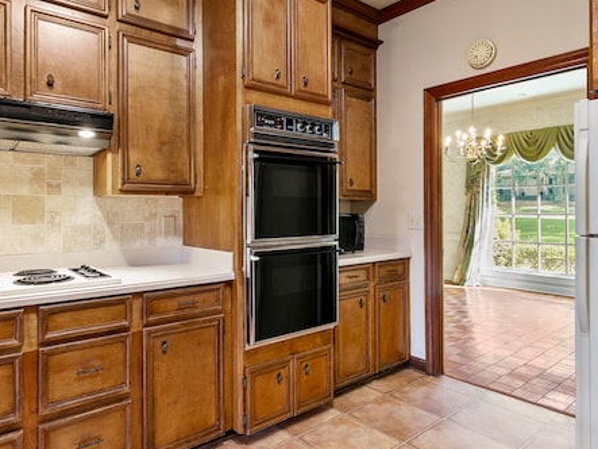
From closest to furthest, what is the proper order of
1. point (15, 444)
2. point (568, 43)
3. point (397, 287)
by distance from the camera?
point (15, 444)
point (568, 43)
point (397, 287)

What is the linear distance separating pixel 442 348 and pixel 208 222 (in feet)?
6.83

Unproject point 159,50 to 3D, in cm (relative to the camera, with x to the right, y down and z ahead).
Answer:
(-78, -98, 235)

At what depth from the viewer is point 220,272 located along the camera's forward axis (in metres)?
2.33

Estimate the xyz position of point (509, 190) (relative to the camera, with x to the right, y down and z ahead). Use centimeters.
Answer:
(334, -56, 707)

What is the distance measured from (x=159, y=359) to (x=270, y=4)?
6.49 ft

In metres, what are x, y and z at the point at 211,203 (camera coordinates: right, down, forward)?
(-0.52, -0.12, 2.50)

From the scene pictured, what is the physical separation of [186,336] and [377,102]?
2505 mm

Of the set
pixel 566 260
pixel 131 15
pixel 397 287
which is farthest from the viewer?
pixel 566 260

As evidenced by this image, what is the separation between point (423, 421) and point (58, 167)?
8.42 feet

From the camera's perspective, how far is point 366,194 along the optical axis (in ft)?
11.8

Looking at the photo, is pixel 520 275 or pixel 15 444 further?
pixel 520 275

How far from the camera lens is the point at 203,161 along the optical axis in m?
2.52

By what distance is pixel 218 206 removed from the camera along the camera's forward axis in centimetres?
244

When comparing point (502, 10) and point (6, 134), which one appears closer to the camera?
point (6, 134)

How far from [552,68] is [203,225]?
236 cm

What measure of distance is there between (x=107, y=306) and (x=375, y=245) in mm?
2387

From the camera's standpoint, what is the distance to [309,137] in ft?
8.18

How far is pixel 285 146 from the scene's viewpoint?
7.88ft

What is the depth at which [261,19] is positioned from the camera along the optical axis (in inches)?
92.2

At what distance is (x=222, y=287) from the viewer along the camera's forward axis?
232 cm

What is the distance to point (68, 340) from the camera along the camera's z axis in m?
1.81
